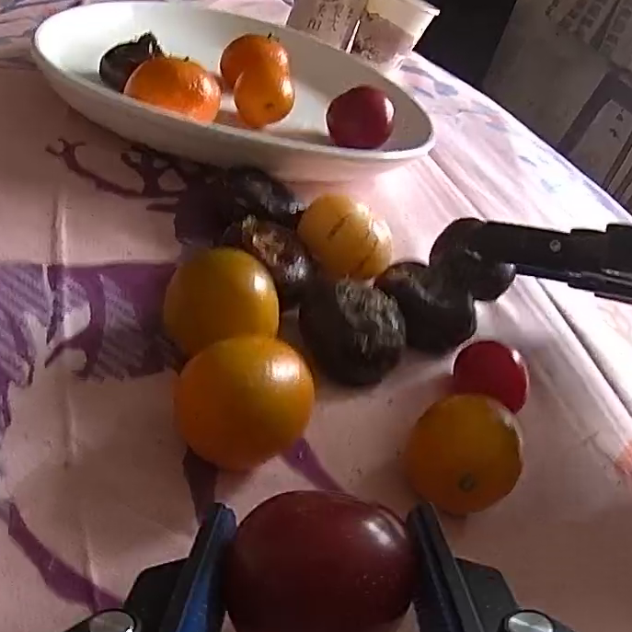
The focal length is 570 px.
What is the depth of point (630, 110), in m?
0.821
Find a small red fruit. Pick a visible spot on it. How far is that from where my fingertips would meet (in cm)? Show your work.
Where the fingertips would meet: at (316, 528), depth: about 13.1 cm
Small red fruit: at (486, 367), depth: about 20.5 cm
Ahead = object depth - fingertip depth = 20.5 - 13.1 = 7.4 cm
Right of the fingertips: about 6.3 cm
Down from the fingertips: about -4.0 cm
Straight-line distance = sqrt(ahead^2 + right^2 + down^2) = sqrt(7.4^2 + 6.3^2 + (-4.0)^2) = 10.5 cm
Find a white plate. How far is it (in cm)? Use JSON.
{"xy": [296, 151], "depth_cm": 23.5}
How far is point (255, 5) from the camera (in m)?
0.556
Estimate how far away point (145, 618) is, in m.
0.079
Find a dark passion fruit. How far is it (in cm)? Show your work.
Position in the image: (352, 329)
Opposite edges: (301, 333), (405, 333)
Size in pixels = 405 - 301 = 104 px
Actual size: about 3.8 cm
Depth = focal length * actual size / size in pixels = 570 * 3.8 / 104 = 20.8 cm
